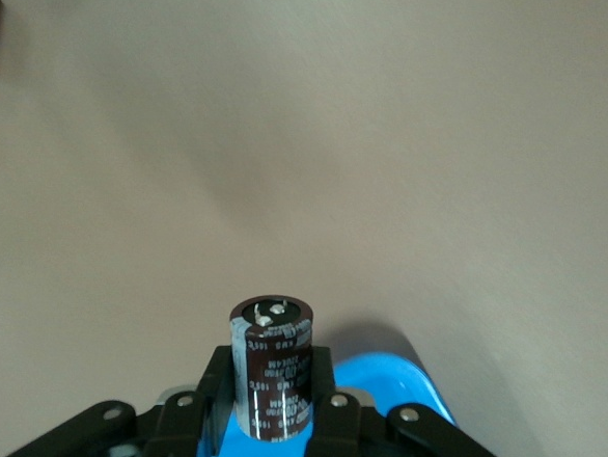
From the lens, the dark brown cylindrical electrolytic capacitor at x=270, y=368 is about 13.5 cm away.
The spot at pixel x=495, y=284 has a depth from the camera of 27.6 cm.
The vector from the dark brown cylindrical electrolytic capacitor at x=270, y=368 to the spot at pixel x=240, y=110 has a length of 19.6 cm.
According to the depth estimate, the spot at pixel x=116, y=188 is 30.3 cm from the camera.
